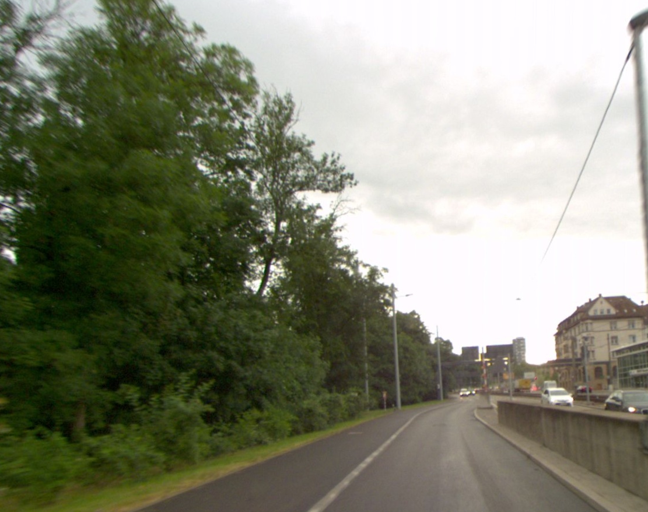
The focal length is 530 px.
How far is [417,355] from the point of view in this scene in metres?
63.9

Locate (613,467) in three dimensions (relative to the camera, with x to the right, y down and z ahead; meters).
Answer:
(3.86, 2.71, 6.11)

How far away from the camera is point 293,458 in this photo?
13.3 m

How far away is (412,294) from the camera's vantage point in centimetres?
4615

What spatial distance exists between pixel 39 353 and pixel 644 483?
13.2m

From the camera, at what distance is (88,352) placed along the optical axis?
1538 cm

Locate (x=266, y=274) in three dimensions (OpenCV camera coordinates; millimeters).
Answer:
(-2928, 1168, 31734)

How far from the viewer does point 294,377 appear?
79.9 ft

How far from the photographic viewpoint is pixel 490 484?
808cm

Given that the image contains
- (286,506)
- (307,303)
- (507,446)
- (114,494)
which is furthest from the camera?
(307,303)

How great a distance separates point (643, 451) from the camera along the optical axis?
5.05 meters

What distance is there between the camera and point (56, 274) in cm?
1569

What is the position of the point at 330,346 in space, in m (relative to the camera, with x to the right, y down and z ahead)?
(0.58, 6.52, 39.47)

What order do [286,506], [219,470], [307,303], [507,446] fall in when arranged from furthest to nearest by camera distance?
1. [307,303]
2. [507,446]
3. [219,470]
4. [286,506]

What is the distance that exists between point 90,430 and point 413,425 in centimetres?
1333

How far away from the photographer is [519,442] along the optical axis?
511 inches

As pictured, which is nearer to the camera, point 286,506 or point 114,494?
point 286,506

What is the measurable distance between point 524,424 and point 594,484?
753cm

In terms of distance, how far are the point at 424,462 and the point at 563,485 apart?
187 inches

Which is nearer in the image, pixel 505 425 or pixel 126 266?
pixel 126 266

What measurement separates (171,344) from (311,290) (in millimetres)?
21303

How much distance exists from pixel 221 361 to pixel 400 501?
446 inches
